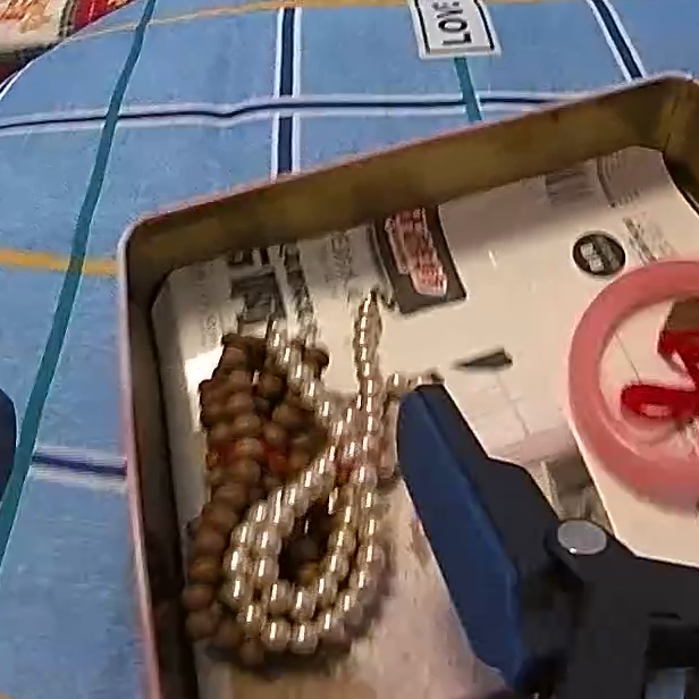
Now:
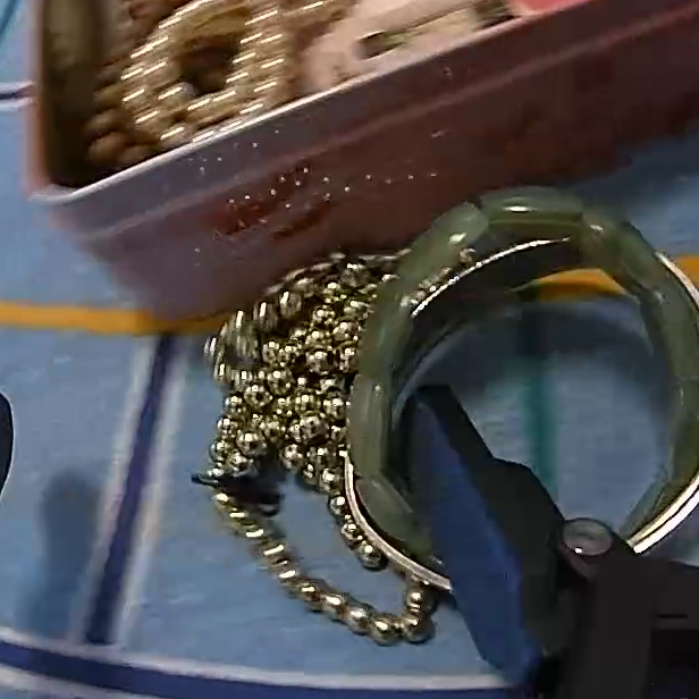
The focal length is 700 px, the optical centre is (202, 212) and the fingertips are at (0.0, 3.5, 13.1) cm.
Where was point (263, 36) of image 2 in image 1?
[360, 519]
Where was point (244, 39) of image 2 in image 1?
[337, 512]
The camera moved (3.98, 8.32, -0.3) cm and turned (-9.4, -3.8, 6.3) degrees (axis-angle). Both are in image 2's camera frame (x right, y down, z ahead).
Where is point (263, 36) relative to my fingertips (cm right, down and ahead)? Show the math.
Same point in image 1: (360, 519)
Lens distortion: too large to triangulate
Depth by eye ≈ 16.1 cm
Right of the camera = (x - centre x) * depth / focal length = (263 - 202) * 16.1 / 700 = 1.4 cm
Down from the camera = (y - centre y) * depth / focal length = (36 - 212) * 16.1 / 700 = -4.0 cm
From the fingertips = (right, down, depth) - fingertips = (1.4, -4.0, 16.1) - (0.0, 3.5, 13.1) = (1.4, -7.5, 3.0) cm
Would closing now pinch that exact spot? no
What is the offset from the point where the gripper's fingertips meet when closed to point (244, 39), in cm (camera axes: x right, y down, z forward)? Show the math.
Same point in image 1: (337, 512)
Lens distortion: too large to triangulate
Depth by eye ≈ 16.3 cm
Right of the camera = (x - centre x) * depth / focal length = (244 - 202) * 16.3 / 700 = 1.0 cm
Down from the camera = (y - centre y) * depth / focal length = (39 - 212) * 16.3 / 700 = -4.0 cm
From the fingertips = (right, down, depth) - fingertips = (1.0, -4.0, 16.3) - (0.0, 3.5, 13.1) = (1.0, -7.5, 3.2) cm
Would closing now pinch that exact spot? no
